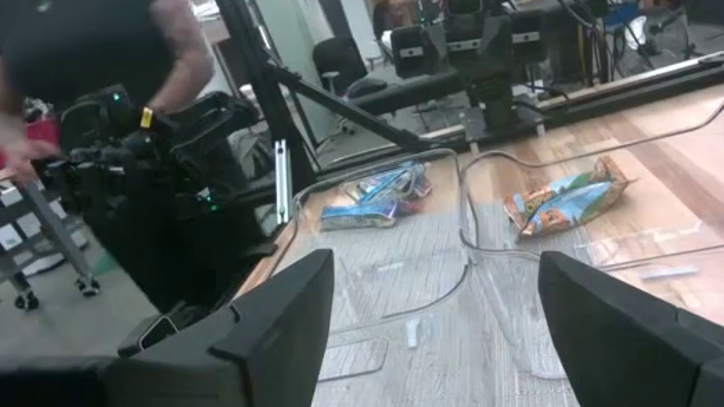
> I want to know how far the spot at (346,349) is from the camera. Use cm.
40.1
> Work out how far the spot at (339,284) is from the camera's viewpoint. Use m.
0.504
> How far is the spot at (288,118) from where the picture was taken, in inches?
31.6
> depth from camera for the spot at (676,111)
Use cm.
60.1
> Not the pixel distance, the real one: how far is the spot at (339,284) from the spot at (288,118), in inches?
15.7
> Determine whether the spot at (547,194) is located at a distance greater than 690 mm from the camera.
no
